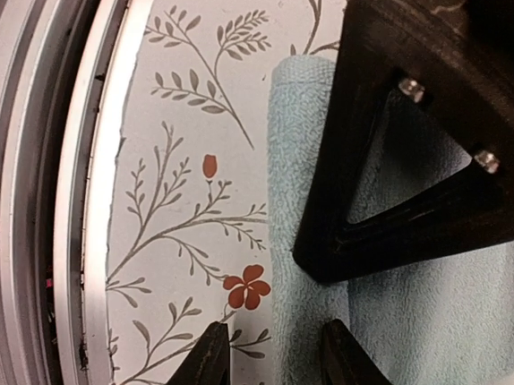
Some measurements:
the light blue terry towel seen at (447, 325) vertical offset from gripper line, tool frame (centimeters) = down by 2.5
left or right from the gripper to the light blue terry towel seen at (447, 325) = right
